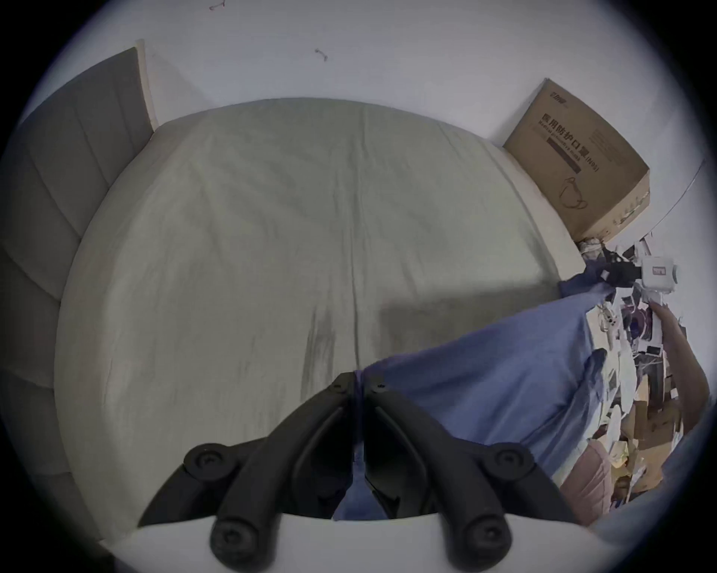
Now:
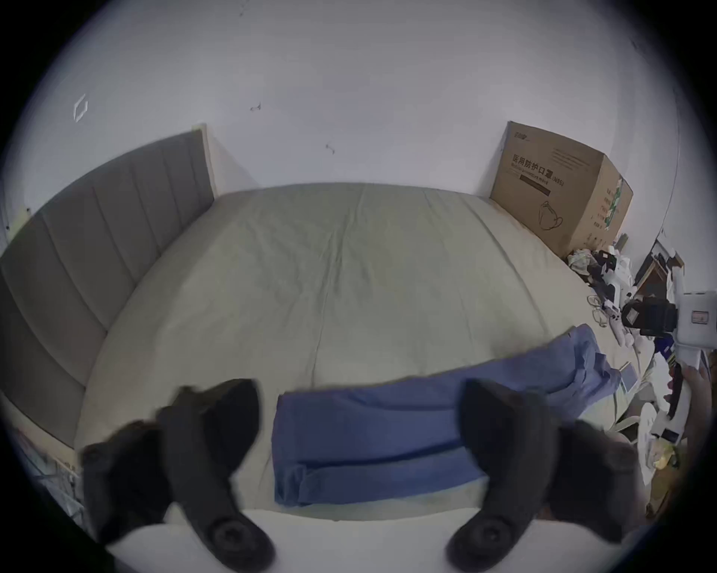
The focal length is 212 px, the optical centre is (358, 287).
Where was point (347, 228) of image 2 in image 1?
[357, 173]
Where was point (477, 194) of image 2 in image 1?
[492, 141]
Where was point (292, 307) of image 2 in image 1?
[295, 356]
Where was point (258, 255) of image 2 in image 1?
[211, 231]
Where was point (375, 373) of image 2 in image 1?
hidden
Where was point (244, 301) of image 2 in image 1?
[203, 346]
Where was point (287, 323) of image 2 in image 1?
[294, 393]
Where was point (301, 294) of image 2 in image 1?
[305, 324]
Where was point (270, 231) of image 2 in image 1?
[227, 177]
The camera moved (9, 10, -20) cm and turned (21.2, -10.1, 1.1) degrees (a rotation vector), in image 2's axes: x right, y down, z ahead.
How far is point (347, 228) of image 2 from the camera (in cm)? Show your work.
In image 1: (357, 173)
Lens distortion: too large to triangulate
Depth ≈ 57.5 cm
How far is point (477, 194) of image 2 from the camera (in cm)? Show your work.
In image 1: (492, 141)
Lens distortion: too large to triangulate
Depth ≈ 102.4 cm
